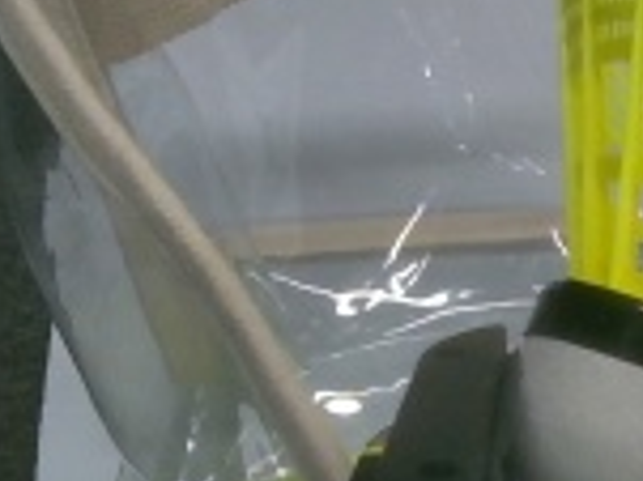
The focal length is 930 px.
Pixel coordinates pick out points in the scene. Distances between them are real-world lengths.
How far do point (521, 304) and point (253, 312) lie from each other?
209mm

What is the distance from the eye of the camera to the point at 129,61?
0.694ft

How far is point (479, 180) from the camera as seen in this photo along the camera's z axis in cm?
32.3

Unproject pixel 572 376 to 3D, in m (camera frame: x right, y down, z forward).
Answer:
(0.024, 0.013, 0.087)

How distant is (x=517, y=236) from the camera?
31.4cm

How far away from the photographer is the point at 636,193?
85 millimetres

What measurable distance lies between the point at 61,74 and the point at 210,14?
0.320 ft

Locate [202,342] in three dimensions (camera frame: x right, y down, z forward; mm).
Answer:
(-28, 26, 245)

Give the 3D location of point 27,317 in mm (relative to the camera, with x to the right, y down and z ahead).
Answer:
(-285, 81, 1022)

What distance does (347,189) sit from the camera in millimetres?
323

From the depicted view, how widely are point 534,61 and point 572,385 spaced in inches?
10.55

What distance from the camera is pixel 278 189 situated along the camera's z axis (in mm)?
323

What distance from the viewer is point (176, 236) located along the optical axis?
0.115 meters

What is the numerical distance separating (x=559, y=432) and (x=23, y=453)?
3.089 ft

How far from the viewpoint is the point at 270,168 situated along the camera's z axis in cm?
32.6

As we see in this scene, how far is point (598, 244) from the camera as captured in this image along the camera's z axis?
8.9cm

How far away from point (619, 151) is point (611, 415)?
2.6 cm

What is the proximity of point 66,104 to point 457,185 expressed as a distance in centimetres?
21.1
